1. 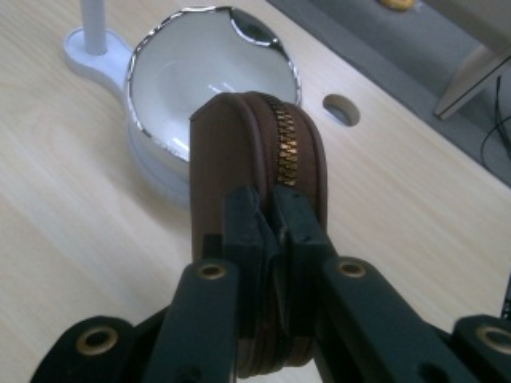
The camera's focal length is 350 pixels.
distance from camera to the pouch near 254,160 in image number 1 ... 11.9 centimeters
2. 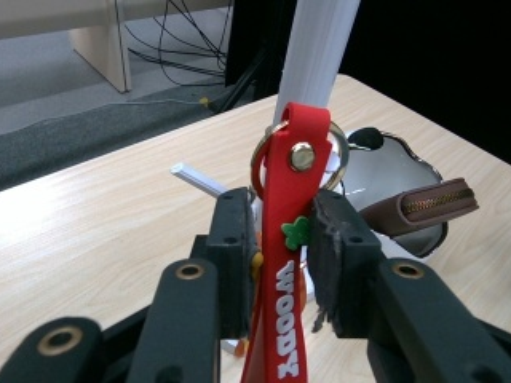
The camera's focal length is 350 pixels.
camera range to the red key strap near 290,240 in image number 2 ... 9.7 centimeters
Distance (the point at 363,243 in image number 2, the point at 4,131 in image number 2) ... 167.5 centimeters
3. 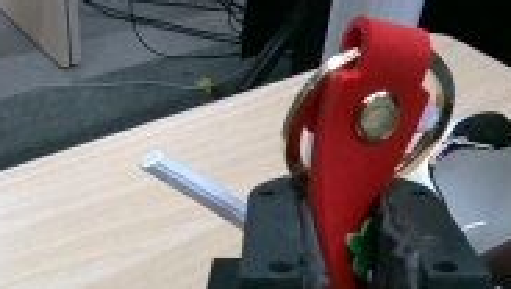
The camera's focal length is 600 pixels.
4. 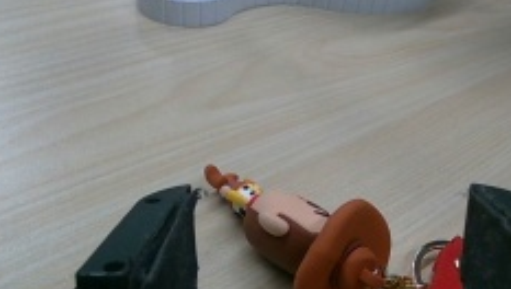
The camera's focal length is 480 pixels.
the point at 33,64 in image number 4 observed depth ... 23.9 centimeters
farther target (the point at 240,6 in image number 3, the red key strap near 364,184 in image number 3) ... The point at 240,6 in image number 3
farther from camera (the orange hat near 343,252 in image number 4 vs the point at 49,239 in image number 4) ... The point at 49,239 in image number 4
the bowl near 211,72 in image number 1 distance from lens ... 28.8 centimeters
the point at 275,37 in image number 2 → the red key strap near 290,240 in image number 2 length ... 148.2 centimeters
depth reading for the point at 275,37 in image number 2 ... 142.7 centimeters
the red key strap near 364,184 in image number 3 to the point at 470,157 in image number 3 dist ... 19.8 centimeters
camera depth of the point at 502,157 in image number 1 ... 164.1 centimeters
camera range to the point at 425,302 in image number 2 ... 6.2 centimeters
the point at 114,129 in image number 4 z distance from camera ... 20.5 centimeters
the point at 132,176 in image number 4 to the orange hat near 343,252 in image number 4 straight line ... 9.1 centimeters
